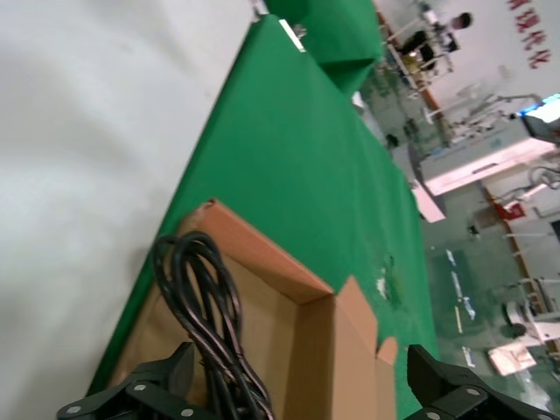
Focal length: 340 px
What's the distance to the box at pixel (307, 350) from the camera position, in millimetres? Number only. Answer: 358
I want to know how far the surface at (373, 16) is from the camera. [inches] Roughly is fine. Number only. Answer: 56
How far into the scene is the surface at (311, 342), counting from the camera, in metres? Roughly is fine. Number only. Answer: 0.36
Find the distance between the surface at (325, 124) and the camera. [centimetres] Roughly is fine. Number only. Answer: 67
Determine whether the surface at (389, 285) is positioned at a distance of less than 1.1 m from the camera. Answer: Yes
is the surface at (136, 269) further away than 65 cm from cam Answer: No
